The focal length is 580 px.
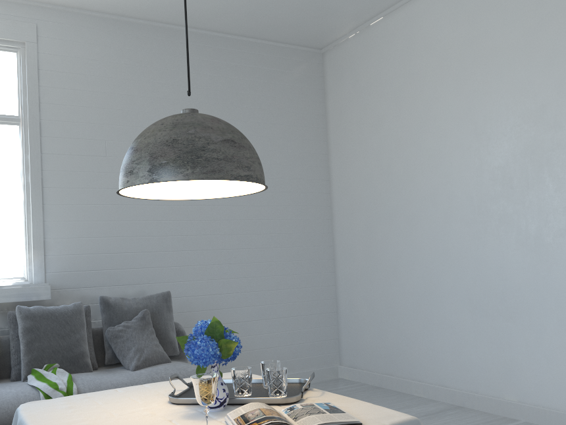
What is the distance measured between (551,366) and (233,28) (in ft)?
13.9

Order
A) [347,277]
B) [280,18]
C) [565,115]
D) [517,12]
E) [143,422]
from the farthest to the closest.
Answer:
[347,277], [280,18], [517,12], [565,115], [143,422]

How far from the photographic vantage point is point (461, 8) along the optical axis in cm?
499

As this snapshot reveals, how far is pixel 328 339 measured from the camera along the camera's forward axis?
6.38 metres

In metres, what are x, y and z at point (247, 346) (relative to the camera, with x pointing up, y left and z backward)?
(-1.37, 0.36, -5.87)

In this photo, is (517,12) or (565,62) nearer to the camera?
(565,62)

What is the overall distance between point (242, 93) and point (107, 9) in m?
1.53

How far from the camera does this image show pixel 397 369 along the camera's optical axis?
5.61 meters

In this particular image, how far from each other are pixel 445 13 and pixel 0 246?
4289 mm

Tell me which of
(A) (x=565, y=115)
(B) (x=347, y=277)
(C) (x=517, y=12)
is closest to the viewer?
(A) (x=565, y=115)

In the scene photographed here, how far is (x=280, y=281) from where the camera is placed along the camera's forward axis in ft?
20.2

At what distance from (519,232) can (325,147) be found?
2685 mm

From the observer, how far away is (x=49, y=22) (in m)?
5.22

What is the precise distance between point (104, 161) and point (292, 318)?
2.50 meters

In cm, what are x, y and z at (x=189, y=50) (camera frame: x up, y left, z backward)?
(161, 93, -590)

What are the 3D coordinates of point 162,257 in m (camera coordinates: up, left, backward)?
(-0.43, 1.15, -5.52)

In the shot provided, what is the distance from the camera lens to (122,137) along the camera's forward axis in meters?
5.45

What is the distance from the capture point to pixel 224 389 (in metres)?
2.28

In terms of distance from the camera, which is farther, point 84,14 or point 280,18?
point 280,18

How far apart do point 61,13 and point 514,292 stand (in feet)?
14.9

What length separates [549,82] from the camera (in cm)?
427

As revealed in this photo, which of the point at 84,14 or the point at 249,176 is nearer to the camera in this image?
the point at 249,176

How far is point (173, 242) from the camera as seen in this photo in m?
5.59
